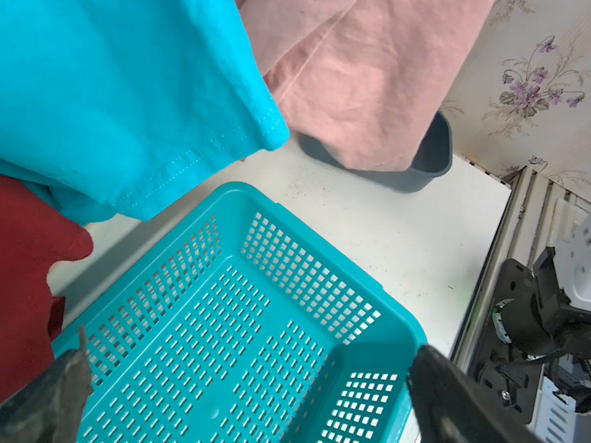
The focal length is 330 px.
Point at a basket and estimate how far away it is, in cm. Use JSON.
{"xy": [254, 347], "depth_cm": 39.0}
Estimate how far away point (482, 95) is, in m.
0.61
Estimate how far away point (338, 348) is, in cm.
39.8
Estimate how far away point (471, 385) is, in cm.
7.6
